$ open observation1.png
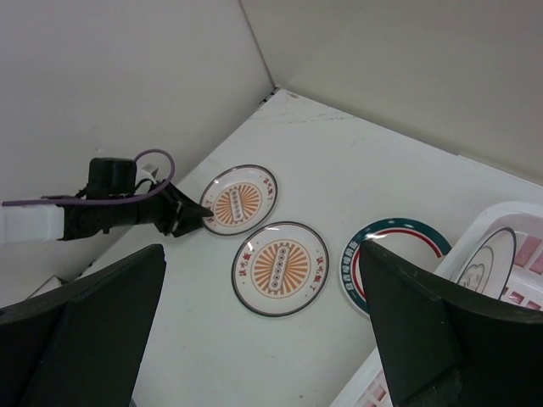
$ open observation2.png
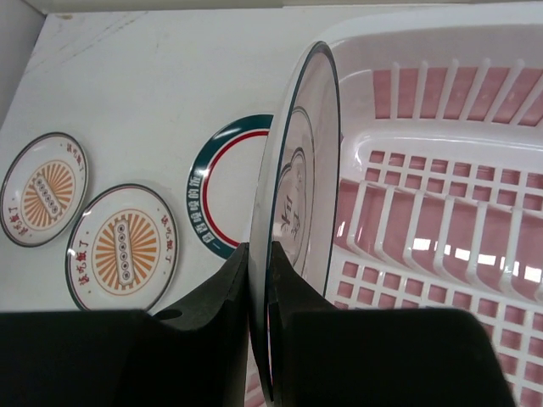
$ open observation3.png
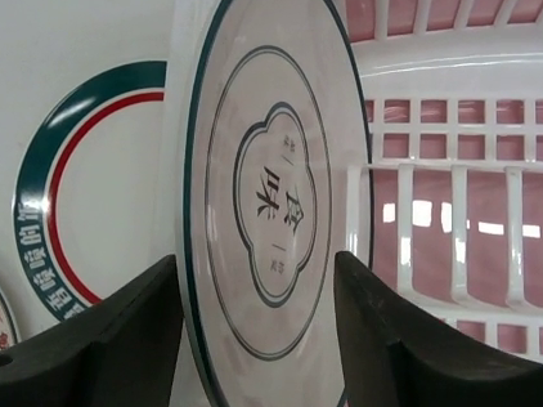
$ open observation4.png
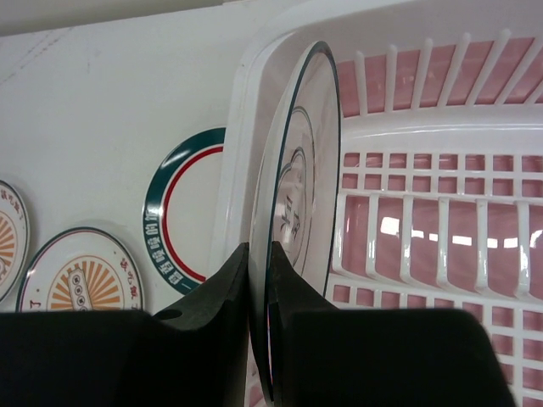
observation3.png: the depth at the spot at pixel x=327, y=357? approx. 8.4 inches
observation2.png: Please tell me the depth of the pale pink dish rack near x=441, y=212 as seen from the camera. approx. 12.2 inches
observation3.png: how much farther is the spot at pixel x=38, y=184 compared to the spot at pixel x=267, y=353 approx. 6.1 inches
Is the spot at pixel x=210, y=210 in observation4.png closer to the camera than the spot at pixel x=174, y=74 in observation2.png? yes
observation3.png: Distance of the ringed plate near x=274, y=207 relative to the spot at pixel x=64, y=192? approx. 7.6 inches
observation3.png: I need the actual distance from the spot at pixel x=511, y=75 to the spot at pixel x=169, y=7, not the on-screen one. approx. 8.5 inches
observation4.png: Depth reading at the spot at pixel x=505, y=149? approx. 10.4 inches
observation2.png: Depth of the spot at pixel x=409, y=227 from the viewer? approx. 12.3 inches
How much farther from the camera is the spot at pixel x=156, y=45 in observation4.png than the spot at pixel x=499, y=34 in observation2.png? 8.2 inches
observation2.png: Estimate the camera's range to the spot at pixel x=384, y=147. approx. 13.5 inches
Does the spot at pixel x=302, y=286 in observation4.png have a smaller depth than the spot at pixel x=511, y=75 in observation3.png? yes
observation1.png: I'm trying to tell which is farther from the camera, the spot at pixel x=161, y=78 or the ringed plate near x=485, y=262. the spot at pixel x=161, y=78
